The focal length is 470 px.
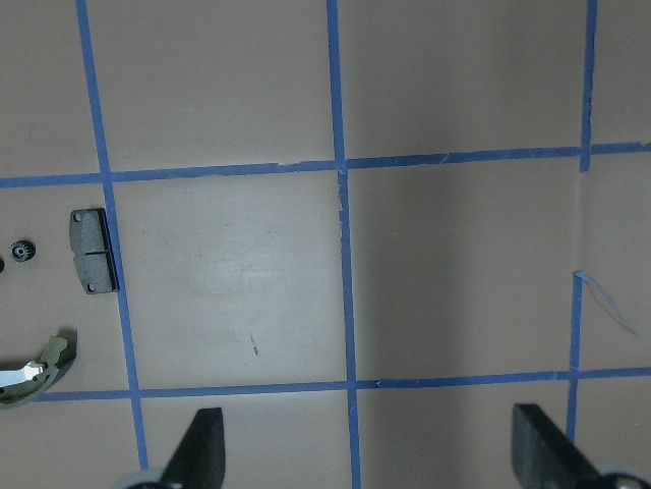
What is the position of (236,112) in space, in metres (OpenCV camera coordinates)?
(-0.091, -0.132, 0.467)

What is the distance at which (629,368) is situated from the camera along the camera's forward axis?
511 mm

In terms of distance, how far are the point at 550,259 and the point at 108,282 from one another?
46.1cm

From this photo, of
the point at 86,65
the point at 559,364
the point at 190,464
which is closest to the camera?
the point at 190,464

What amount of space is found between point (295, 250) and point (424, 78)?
0.213 metres

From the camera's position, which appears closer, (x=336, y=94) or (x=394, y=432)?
(x=336, y=94)

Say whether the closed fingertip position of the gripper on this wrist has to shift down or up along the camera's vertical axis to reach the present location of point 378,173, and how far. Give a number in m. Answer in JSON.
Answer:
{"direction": "up", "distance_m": 0.131}

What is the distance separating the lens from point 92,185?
19.03 inches

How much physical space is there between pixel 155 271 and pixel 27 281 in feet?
0.456

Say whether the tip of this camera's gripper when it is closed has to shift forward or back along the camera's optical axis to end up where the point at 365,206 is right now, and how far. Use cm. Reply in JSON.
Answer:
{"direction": "forward", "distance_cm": 32.2}

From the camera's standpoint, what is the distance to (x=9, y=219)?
491 mm

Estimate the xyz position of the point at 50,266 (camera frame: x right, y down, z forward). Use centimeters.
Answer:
(-29.5, 2.1, 50.0)

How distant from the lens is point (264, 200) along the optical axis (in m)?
0.483

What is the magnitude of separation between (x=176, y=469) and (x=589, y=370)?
0.519 metres

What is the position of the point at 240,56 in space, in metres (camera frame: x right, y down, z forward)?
(-0.085, -0.184, 0.457)

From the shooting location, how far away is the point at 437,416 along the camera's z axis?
526 mm

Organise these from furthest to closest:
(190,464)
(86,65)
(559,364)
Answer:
(559,364), (86,65), (190,464)

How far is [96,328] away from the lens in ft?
1.683

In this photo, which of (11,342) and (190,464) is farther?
(11,342)

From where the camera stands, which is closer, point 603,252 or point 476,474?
point 603,252

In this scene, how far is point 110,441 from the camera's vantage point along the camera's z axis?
1.770 feet

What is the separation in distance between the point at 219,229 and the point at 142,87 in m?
0.158

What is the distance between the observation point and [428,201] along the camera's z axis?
1.576 feet

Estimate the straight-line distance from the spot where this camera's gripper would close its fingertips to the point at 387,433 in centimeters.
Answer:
40.5

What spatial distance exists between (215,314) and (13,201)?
0.780ft

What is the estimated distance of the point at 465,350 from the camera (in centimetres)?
51.0

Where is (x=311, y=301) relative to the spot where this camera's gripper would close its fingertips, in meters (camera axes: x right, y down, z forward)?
(-0.030, 0.001, 0.343)
